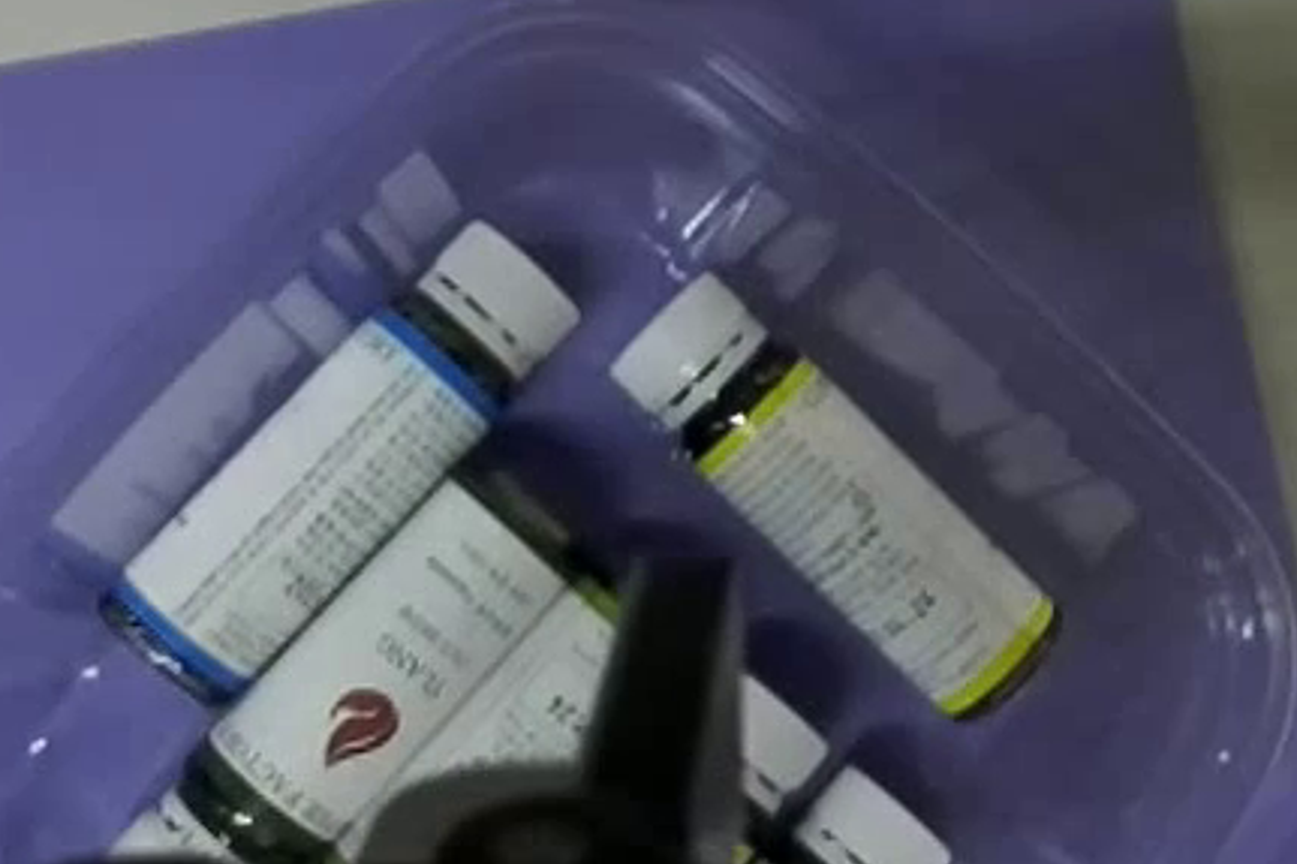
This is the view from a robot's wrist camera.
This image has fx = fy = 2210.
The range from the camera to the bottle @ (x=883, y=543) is 33.2cm.
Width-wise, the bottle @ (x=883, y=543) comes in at 2.3cm.
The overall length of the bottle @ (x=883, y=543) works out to 7.8cm.
